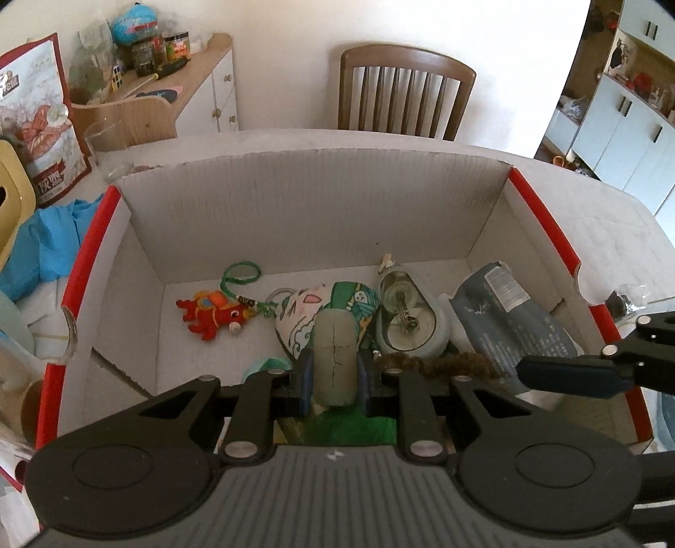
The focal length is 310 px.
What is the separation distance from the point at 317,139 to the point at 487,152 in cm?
26.2

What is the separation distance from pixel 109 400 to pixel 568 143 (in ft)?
10.178

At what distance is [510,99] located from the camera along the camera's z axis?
3.154ft

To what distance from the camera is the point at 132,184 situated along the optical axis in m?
0.162

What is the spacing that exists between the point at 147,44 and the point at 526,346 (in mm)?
886

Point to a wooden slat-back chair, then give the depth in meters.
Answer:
(405, 93), 0.897 meters

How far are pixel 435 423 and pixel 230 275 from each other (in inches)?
8.00

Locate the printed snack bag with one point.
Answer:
(38,122)

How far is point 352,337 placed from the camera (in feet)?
0.491

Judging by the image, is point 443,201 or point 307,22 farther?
point 307,22

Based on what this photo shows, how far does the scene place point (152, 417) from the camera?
7.2 centimetres

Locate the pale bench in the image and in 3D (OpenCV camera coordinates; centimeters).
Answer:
(591, 202), at (43.7, -13.2, 39.2)

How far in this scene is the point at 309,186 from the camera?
195 millimetres

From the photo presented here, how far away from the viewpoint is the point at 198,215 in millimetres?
193

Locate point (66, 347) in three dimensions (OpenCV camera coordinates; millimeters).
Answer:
(-120, 30, 101)

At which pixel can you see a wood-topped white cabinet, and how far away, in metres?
(211, 84), 0.575 metres

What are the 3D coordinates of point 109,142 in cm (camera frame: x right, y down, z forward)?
(-27.5, -16.8, 28.4)

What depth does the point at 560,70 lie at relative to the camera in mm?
813

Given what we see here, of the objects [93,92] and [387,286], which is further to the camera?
[93,92]

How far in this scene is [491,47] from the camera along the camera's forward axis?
78.5 centimetres

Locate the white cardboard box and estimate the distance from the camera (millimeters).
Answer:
[321,211], 212 millimeters

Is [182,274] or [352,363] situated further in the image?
[182,274]
